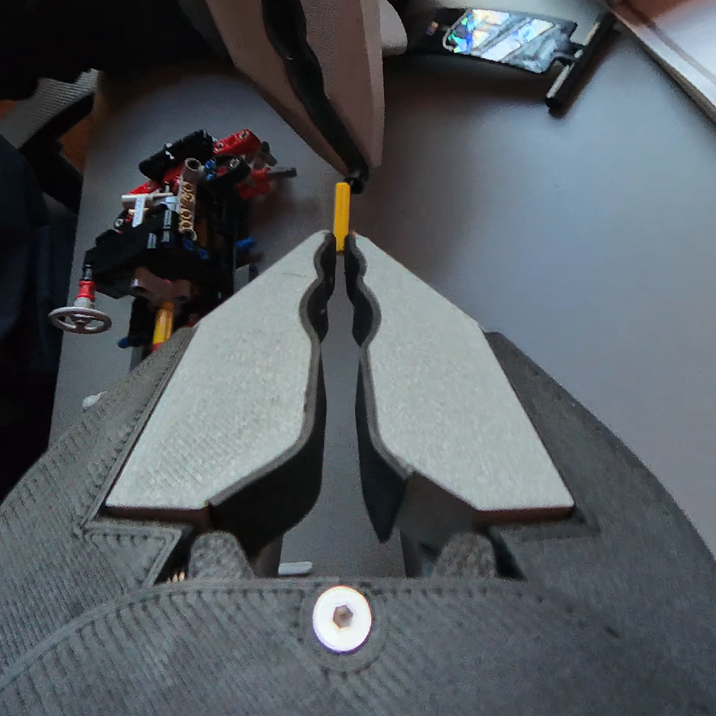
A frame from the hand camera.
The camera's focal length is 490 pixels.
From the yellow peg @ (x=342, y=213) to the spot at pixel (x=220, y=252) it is one hundred three millimetres.
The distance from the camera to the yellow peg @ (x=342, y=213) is one hundred forty-four millimetres.
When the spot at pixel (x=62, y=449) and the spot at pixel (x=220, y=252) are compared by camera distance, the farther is the spot at pixel (x=220, y=252).
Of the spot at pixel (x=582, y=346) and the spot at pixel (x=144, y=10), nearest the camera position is the spot at pixel (x=582, y=346).
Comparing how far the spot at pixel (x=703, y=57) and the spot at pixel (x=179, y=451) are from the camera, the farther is the spot at pixel (x=703, y=57).
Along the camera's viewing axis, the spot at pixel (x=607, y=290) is one hundred forty-nine millimetres out.
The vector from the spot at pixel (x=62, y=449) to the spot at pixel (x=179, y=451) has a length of seventeen millimetres.
